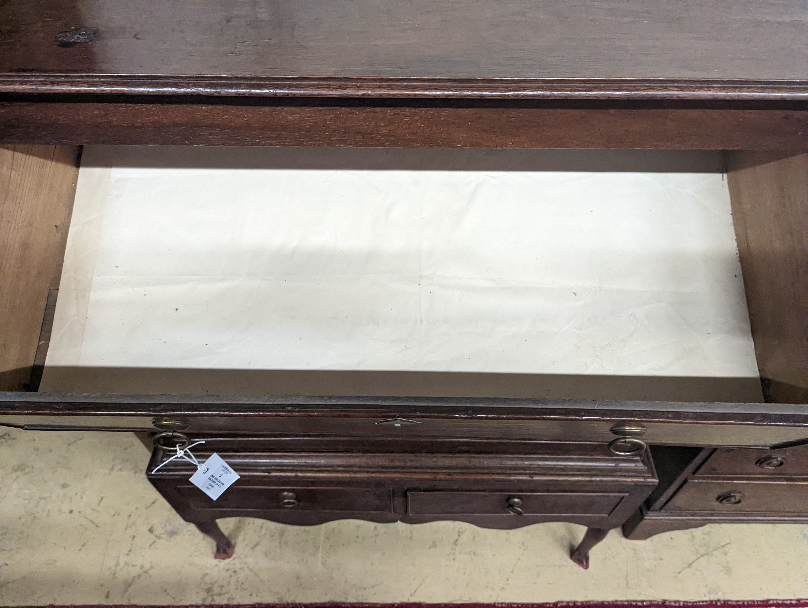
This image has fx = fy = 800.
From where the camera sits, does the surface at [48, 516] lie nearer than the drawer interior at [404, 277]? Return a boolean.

false

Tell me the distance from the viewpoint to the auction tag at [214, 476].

105.0 centimeters

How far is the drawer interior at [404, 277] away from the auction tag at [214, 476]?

40.1 centimeters

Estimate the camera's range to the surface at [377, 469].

108.2 centimeters

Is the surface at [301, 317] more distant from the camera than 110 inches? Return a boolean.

false

